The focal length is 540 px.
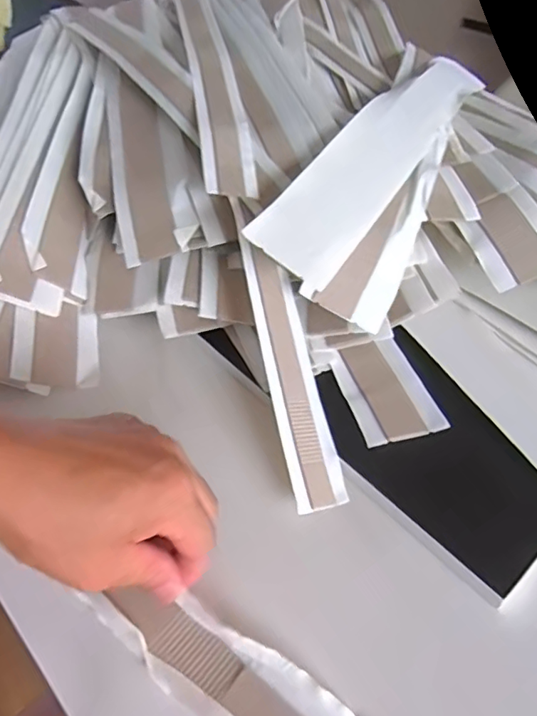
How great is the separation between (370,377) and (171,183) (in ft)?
0.739

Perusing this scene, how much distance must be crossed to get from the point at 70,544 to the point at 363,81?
1.666 ft

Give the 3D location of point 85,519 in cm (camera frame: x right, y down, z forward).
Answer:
(-8.3, 7.4, 24.3)

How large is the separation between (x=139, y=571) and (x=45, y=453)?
8.2cm

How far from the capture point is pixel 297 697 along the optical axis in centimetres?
27.2

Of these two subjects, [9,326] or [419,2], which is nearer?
[9,326]

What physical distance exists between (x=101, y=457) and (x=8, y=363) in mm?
184

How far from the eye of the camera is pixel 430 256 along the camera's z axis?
0.442 m

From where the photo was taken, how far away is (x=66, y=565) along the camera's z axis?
247 mm

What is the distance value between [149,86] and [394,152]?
24.5 centimetres

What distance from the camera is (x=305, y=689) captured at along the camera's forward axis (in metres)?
0.273

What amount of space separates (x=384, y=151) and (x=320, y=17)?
0.288m

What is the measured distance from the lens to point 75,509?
0.241 meters

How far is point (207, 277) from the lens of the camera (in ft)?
1.436

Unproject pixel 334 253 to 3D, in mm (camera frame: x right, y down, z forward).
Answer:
(48, -75, 387)

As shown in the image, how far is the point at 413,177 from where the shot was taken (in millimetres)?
426

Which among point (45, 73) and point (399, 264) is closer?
point (399, 264)

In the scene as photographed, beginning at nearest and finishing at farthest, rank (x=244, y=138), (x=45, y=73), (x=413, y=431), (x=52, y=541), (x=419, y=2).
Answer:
1. (x=52, y=541)
2. (x=413, y=431)
3. (x=244, y=138)
4. (x=45, y=73)
5. (x=419, y=2)

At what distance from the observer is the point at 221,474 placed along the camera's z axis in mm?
375

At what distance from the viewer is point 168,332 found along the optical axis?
1.425ft

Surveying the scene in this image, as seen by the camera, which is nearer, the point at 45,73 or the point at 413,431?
the point at 413,431

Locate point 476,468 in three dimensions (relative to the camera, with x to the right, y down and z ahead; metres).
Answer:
(0.141, 0.075, 0.363)

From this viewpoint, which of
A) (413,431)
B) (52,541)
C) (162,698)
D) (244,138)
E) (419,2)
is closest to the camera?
(52,541)
